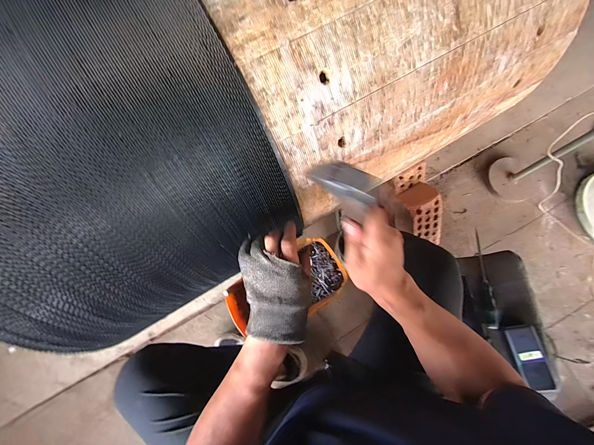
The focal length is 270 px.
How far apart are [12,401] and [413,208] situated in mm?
1335

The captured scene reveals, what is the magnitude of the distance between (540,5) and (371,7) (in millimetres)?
315

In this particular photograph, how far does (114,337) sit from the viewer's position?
0.467 m

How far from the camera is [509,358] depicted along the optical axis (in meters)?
0.596

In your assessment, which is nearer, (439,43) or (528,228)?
(439,43)

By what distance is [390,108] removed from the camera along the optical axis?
1.370 feet

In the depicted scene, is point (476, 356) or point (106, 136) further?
point (476, 356)

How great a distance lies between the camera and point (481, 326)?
619 millimetres

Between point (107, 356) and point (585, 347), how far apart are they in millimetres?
1504

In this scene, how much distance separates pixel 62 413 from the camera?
832mm

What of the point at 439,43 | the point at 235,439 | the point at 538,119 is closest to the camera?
the point at 235,439

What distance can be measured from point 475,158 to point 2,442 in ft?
5.894

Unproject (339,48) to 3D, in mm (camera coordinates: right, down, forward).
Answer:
(55, -225, 350)

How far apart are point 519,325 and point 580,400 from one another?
1.658 ft

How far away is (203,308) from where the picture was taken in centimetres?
91.4

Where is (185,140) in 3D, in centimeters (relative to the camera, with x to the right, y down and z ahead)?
(-13.3, -9.8, 32.4)

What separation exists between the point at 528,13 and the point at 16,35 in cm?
68.5

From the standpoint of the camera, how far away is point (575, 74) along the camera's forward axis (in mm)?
1070

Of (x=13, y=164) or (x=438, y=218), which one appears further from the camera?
(x=438, y=218)

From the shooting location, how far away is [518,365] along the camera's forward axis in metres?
0.586

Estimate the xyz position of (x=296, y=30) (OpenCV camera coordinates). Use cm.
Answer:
(-0.1, -23.3, 32.9)

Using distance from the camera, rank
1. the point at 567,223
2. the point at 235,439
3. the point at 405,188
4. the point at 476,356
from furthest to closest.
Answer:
the point at 567,223
the point at 405,188
the point at 476,356
the point at 235,439

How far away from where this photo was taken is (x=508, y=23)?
0.427 m
